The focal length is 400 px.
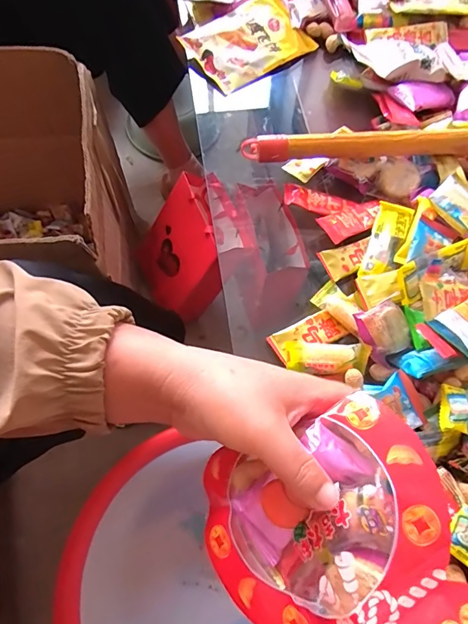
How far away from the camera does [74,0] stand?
74.8cm

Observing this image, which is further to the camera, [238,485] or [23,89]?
[23,89]

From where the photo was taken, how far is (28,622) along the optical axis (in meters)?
0.655

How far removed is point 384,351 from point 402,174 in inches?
7.85

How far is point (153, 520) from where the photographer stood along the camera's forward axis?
58.9cm

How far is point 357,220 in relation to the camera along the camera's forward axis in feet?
1.318

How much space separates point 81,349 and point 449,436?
0.288 m

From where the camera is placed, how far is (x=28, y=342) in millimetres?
245

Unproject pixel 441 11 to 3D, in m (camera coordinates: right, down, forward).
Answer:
(0.261, -0.377, 0.484)

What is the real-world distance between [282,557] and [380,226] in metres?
0.302

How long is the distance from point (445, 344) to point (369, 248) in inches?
4.86

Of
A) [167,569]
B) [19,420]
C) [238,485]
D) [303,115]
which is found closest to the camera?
[19,420]

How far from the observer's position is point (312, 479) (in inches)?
8.73

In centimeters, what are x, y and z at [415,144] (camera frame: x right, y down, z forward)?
(19.0, -17.6, 40.9)

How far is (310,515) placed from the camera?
24.3 cm

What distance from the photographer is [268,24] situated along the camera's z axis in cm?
50.1

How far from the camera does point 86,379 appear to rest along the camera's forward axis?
24.9cm

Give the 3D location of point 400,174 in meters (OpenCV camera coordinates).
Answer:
(0.176, -0.146, 0.413)

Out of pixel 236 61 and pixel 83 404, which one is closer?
pixel 83 404

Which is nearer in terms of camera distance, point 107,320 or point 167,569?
point 107,320

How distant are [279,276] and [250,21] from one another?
1.203 feet

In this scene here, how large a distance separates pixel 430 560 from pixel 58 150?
0.874 metres

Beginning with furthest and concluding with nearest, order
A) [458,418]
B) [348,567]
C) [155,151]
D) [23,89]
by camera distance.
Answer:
[155,151]
[23,89]
[458,418]
[348,567]
